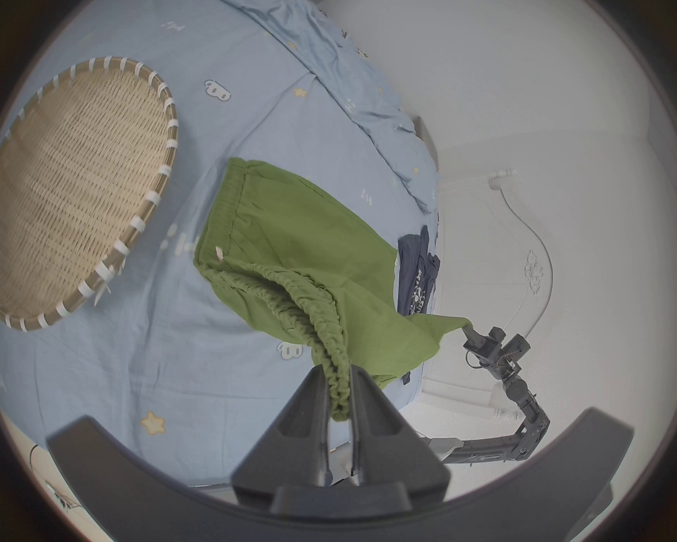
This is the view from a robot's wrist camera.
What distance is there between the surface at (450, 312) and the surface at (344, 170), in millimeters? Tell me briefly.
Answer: distance from the surface at (450, 312) to the surface at (344, 170) is roughly 892 mm
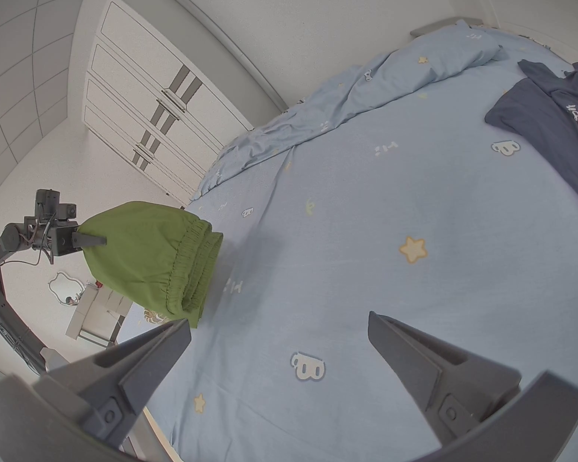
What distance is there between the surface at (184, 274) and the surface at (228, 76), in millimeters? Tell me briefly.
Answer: distance from the surface at (184, 274) to the surface at (228, 76) is roughly 1443 mm
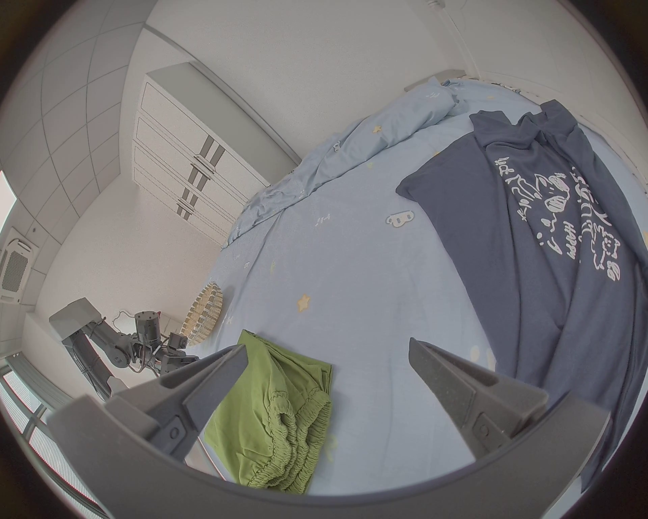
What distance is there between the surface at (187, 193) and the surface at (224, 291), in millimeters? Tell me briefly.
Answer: distance from the surface at (187, 193) to the surface at (224, 291) is roughly 1659 mm
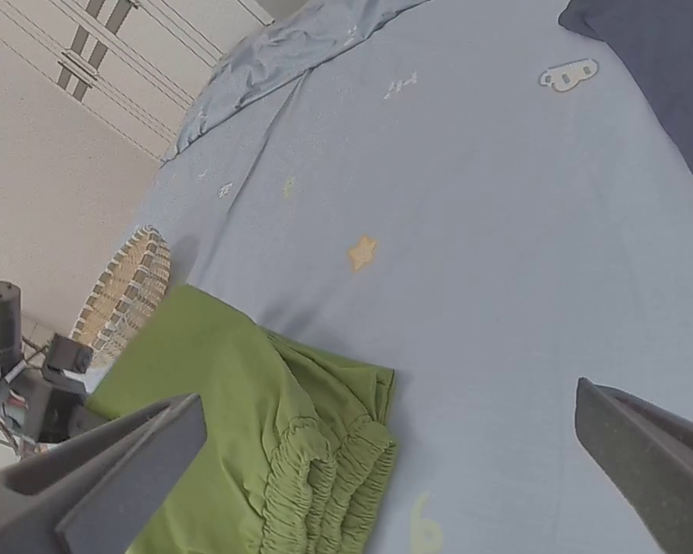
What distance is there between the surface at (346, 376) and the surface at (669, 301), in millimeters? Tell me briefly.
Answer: distance from the surface at (346, 376) to the surface at (669, 301) is roughly 201 mm
